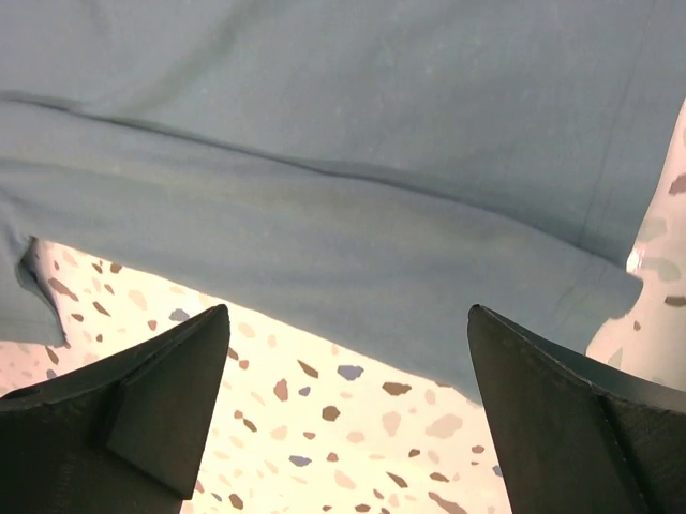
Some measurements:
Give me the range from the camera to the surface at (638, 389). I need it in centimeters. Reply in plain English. I'd say 7.3 cm.
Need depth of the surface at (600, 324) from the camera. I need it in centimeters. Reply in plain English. About 22.0 cm from the camera.
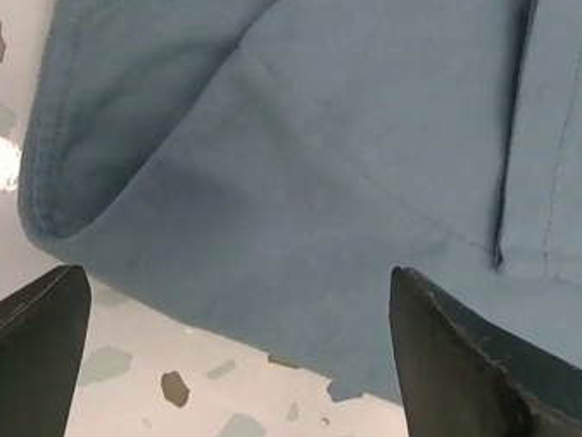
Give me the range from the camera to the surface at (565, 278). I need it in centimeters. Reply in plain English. I'd say 25.1 cm.
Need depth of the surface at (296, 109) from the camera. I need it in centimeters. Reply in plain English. About 20.8 cm from the camera.
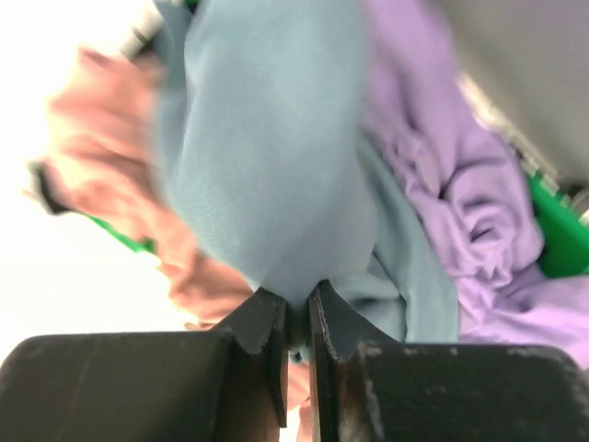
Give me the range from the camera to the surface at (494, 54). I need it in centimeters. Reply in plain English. I'd say 28.7 cm.
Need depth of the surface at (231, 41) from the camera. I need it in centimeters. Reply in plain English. About 13.7 cm from the camera.
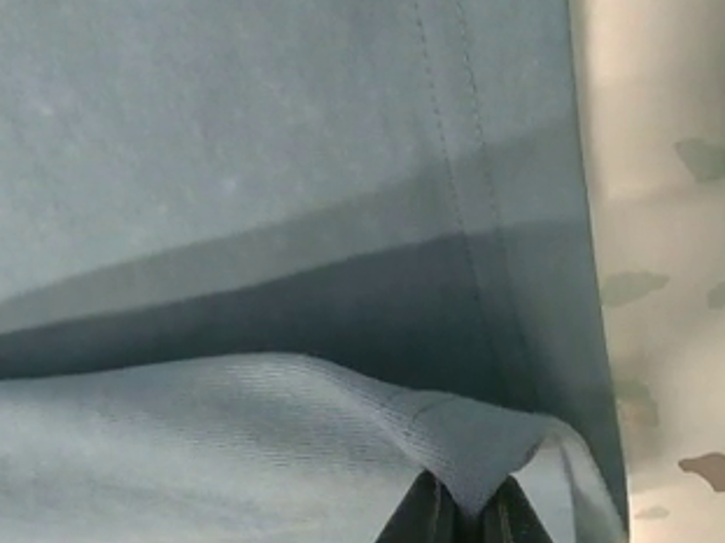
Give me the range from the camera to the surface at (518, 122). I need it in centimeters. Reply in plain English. I'd say 15.7 cm.
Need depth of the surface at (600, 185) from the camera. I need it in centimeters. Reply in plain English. About 16.4 cm from the camera.
